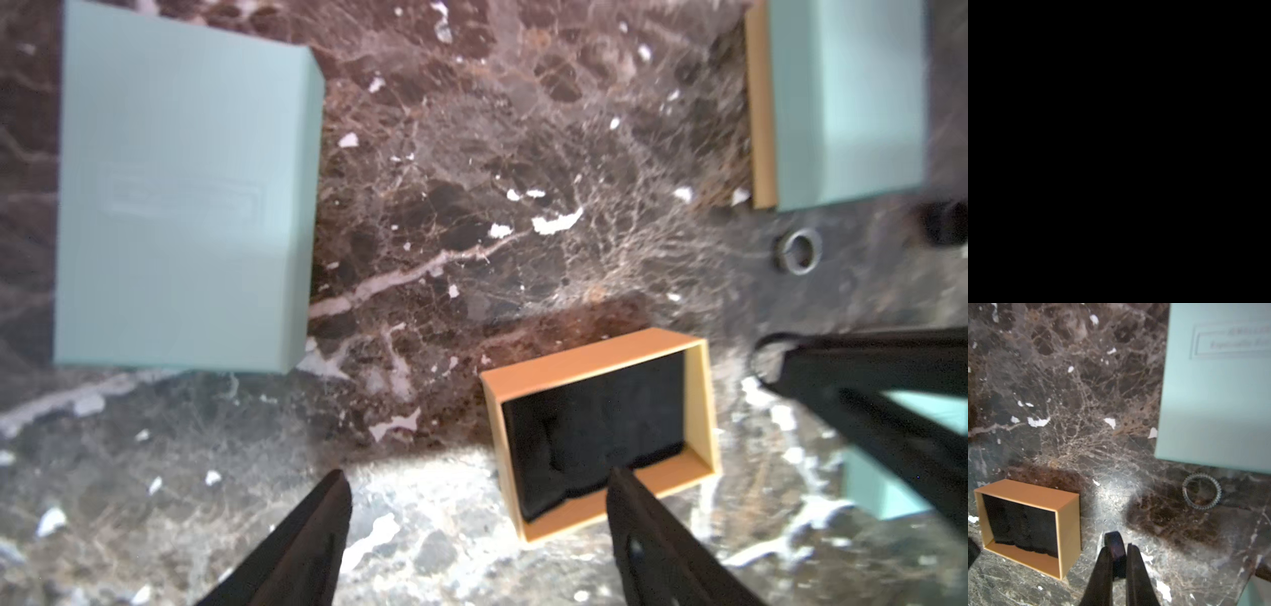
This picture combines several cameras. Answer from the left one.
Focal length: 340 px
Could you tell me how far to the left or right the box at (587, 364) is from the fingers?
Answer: 38 mm right.
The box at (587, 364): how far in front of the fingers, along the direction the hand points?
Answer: 32 mm.
